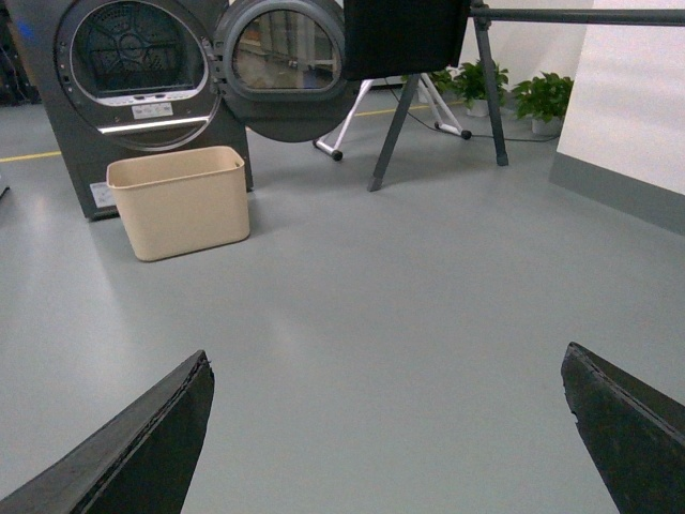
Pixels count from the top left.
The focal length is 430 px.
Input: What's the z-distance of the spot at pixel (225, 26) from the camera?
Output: 132.1 cm.
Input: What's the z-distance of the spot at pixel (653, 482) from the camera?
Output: 7.5 cm.
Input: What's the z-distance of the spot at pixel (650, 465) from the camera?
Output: 7.5 cm.
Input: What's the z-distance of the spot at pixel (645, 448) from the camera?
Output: 7.6 cm.
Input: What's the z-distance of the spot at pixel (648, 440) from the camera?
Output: 7.5 cm.
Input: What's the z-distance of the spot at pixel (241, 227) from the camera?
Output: 131.7 cm.
